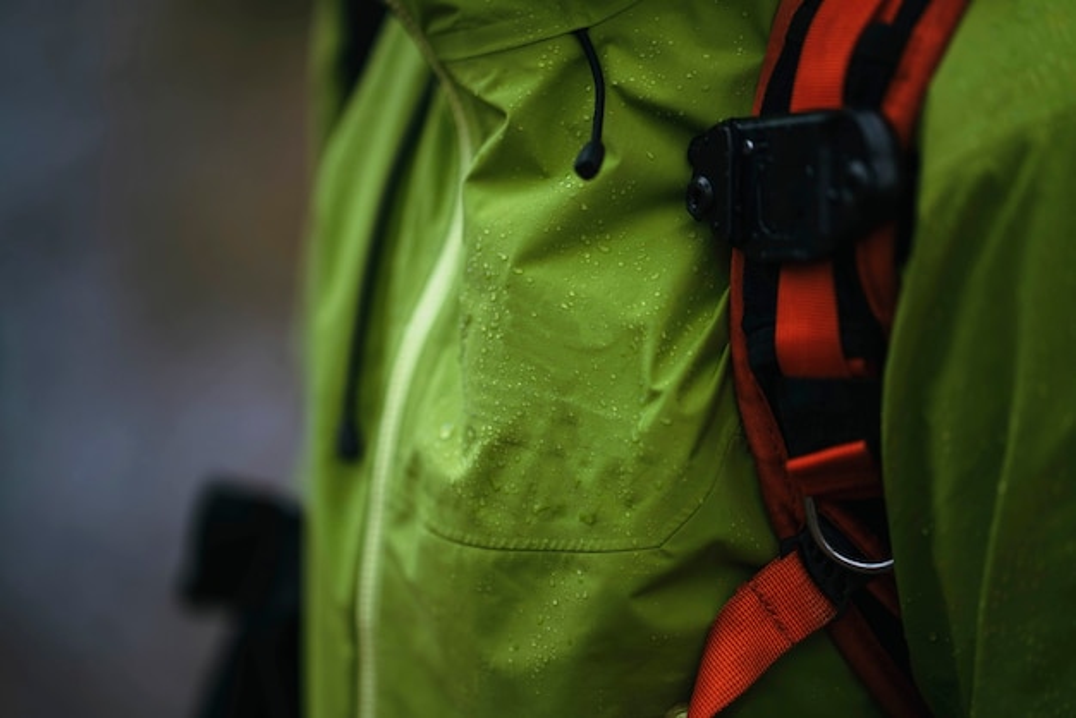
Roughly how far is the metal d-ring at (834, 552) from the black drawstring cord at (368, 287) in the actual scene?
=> 8.4 in
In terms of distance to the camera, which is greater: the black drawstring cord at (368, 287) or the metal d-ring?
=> the black drawstring cord
